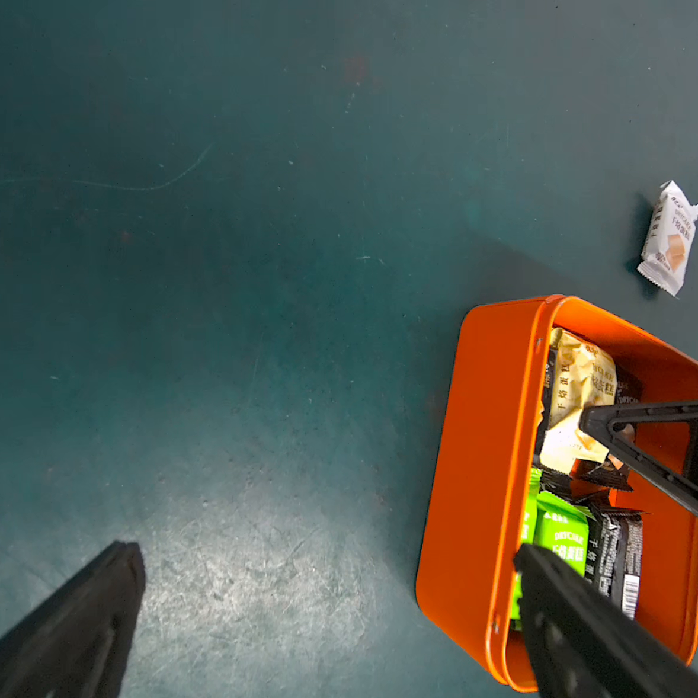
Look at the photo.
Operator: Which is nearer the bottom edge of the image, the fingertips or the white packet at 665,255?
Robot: the fingertips
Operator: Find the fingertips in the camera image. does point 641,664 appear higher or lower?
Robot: lower
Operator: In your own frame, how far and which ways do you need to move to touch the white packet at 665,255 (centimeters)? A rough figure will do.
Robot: right by 27 cm; up by 0 cm; forward by 26 cm
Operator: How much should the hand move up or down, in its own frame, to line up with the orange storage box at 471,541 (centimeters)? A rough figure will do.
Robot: down by 8 cm
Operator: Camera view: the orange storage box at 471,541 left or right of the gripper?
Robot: right
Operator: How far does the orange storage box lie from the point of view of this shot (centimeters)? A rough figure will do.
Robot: 20 cm
